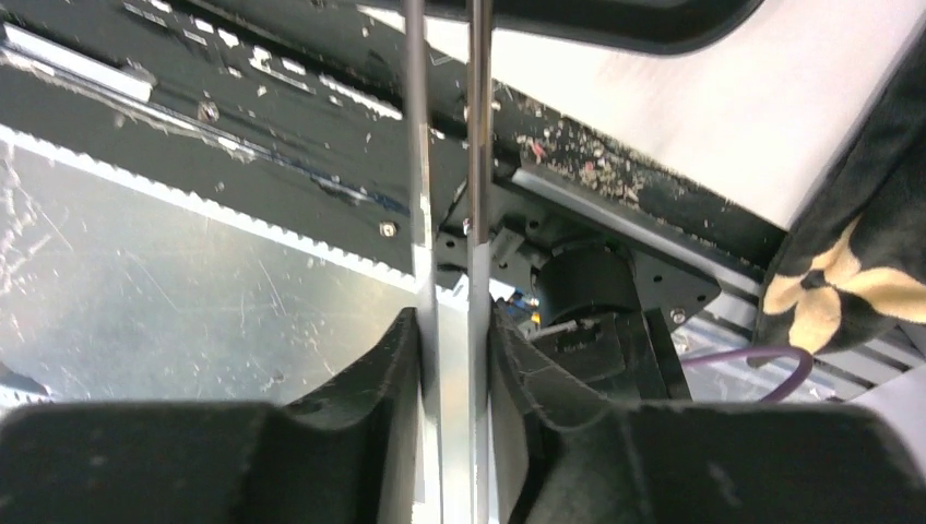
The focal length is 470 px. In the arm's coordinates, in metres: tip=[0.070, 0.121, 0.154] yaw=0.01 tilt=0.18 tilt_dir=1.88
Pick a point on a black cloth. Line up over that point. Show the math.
Black cloth: pixel (846, 270)
Spot straight below the gripper: (472, 116)
Offset right in the picture ≈ 0.244 m
Offset up in the picture ≈ -0.090 m
Picture right, in the arm's axes = (cos(yaw), sin(yaw)) = (cos(0.01), sin(0.01)) = (1.000, 0.010)
Picture up, in the arm's axes = (-sin(yaw), cos(yaw)) = (-0.010, 1.000)
Move = offset right × picture right + offset up × picture up = 0.244 × (1.000, 0.010) + (-0.090) × (-0.010, 1.000) = (0.245, -0.088) m
New position = tip + move = (0.070, 0.121) + (0.245, -0.088) = (0.315, 0.033) m
Distance to move = √(0.245² + (-0.088)²) = 0.260 m
Lined up to begin with (within 0.02 m)? 0.260 ≥ 0.02, so no
